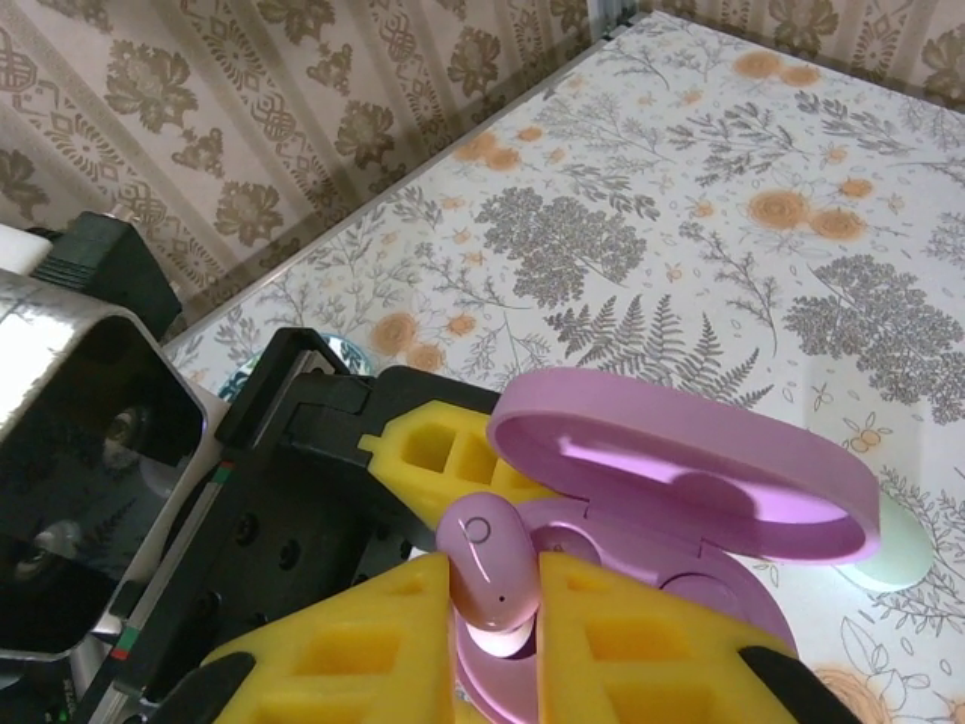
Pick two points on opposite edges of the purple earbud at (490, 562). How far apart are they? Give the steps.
Physical size ≈ 2.1 cm
Endpoints: (470, 495), (512, 632)
Size in the image = √((512 - 470)² + (632 - 495)²) = 143 px
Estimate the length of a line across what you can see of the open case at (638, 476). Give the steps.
Physical size ≈ 5.9 cm
Endpoints: (492, 417), (846, 561)
Size in the image = √((846 - 492)² + (561 - 417)²) = 382 px
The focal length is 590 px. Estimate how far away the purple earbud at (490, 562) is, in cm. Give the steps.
Depth = focal length · physical size / size in the image = 590 · 2.1 / 143 = 8.7 cm
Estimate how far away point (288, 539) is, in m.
0.13
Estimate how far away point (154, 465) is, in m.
0.09
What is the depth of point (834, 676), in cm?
27.9
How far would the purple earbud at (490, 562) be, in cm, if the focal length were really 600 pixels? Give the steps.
Depth = focal length · physical size / size in the image = 600 · 2.1 / 143 = 8.8 cm
